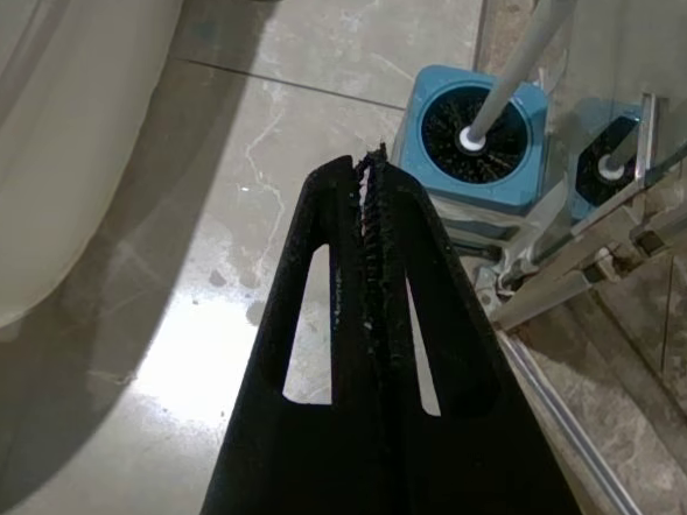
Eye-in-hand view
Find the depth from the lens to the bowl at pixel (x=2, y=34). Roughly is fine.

32 cm

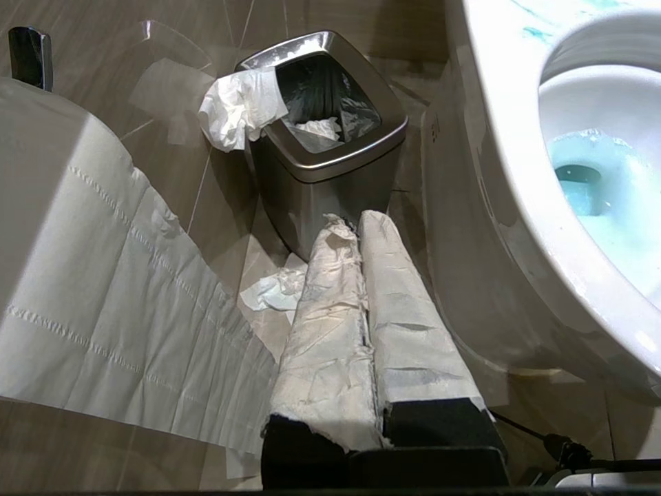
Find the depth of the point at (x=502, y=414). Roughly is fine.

68 cm

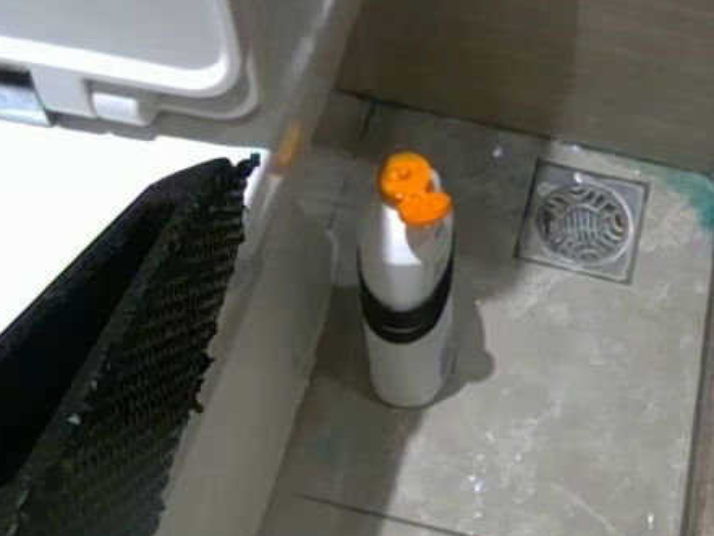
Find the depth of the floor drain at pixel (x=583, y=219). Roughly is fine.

87 cm

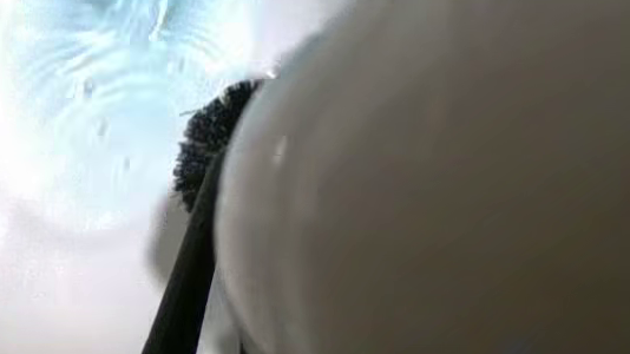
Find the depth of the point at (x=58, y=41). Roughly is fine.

45 cm

